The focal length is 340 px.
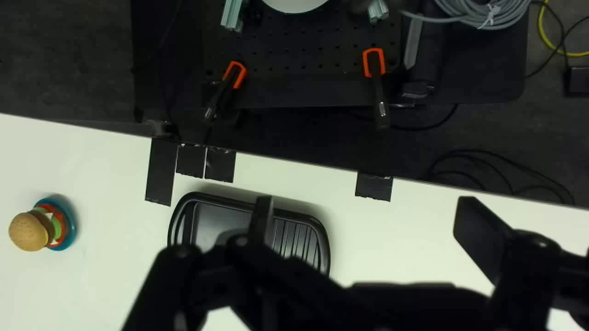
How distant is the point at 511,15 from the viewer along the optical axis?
430 mm

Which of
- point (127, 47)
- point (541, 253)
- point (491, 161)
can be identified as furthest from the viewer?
point (127, 47)

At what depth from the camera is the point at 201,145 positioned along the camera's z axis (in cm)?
53.9

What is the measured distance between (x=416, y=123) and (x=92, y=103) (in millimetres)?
1462

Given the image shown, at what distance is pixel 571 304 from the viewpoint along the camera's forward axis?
0.373 ft

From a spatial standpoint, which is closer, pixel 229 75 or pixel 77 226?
pixel 229 75

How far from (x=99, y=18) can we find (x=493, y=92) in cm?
169.6

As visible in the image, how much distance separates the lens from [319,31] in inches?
19.47

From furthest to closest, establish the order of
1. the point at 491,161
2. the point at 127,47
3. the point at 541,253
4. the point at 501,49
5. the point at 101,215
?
the point at 127,47 > the point at 491,161 > the point at 101,215 > the point at 501,49 > the point at 541,253

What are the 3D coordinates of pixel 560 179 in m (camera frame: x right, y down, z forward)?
(0.916, 0.045, 1.173)

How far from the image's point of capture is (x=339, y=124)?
4.331 ft

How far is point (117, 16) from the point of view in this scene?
1521 mm

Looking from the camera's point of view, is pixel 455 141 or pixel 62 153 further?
pixel 455 141

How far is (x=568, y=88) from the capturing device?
1.135 m

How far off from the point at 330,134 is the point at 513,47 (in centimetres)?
89.6

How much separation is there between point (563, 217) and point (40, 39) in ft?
6.890

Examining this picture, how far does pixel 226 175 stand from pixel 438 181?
0.968 meters

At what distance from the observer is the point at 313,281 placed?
0.089m

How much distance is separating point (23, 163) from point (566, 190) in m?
1.544

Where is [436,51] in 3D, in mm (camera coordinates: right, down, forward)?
(180, -150, 436)

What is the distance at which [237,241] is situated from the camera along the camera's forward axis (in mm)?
114

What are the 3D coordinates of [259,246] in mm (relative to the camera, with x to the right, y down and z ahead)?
(-12, 27, 114)
